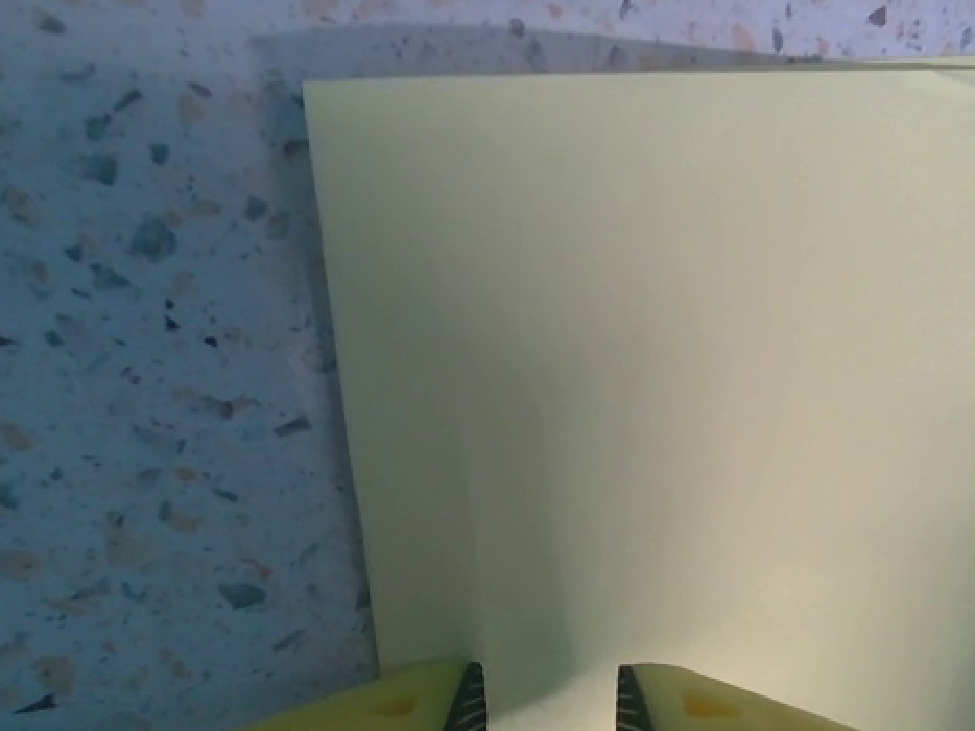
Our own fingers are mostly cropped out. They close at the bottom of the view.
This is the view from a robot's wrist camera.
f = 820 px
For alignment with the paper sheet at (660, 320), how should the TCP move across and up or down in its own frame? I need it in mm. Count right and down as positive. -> 13, -38
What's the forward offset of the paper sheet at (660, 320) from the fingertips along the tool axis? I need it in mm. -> 22
